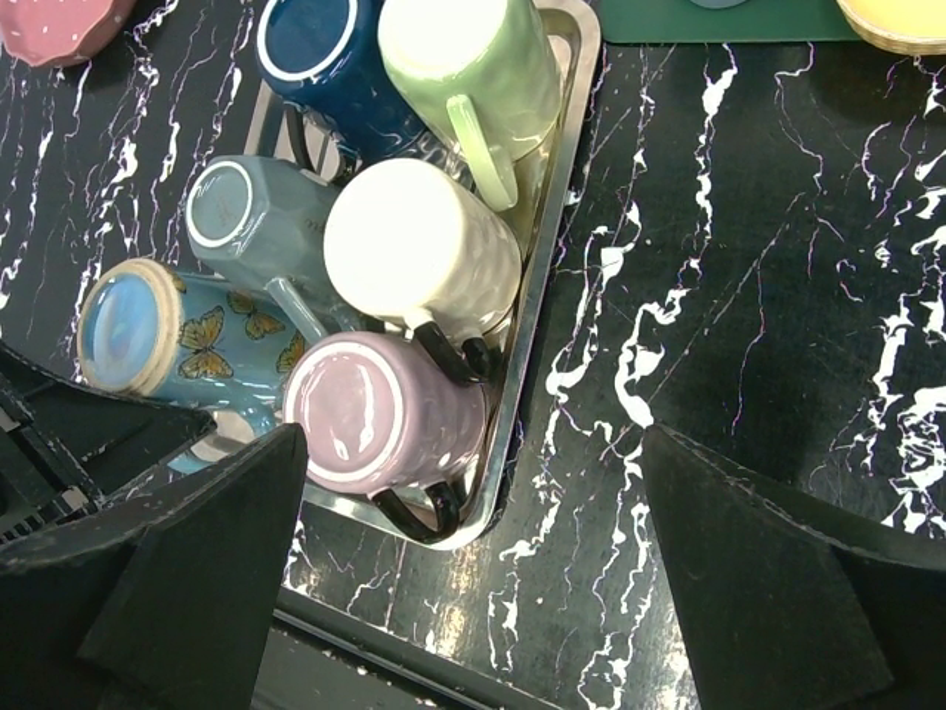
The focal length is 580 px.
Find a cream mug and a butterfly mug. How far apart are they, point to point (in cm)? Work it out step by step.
Cream mug: pixel (422, 258), depth ≈ 28.4 cm
Butterfly mug: pixel (169, 336), depth ≈ 30.4 cm
Offset across the image ≈ 14.1 cm
Depth offset = 30.4 - 28.4 = 2.0 cm
Straight-line distance = √(offset across the image² + depth offset²) = √(14.1² + 2.0²) = 14.2 cm
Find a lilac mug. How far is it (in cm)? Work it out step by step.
Location: (389, 425)
Opposite edges: (349, 493), (428, 358)
Size in the image = √((428 - 349)² + (493 - 358)²) = 156 px
Actual size ≈ 7.8 cm
Distance from the camera = focal length × actual size / size in the image = 580 × 7.8 / 156 = 29.0 cm
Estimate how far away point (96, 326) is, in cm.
32.5
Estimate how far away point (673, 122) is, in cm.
33.0
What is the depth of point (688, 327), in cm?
31.5
